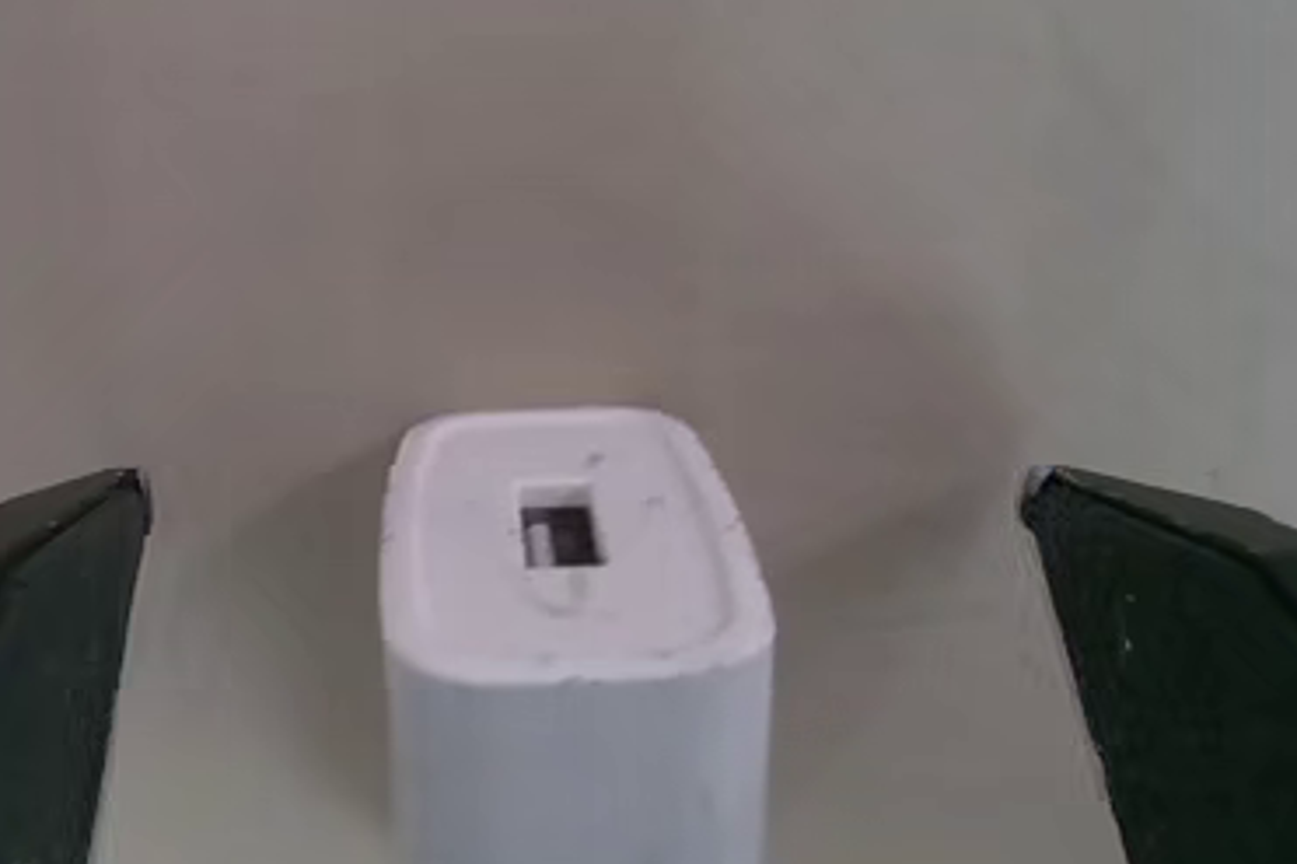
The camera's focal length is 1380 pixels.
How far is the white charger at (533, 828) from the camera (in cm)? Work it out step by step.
True span ≈ 2.3 cm
Opposite edges: (399, 838), (765, 812)
Span in the image = √((765 − 399)² + (838 − 812)²) = 367 px
Depth = focal length × true span ÷ span in the image = 1380 × 2.3 ÷ 367 = 8.6 cm
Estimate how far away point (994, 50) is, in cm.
9.4
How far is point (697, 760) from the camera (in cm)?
8.1
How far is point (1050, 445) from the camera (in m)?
0.106
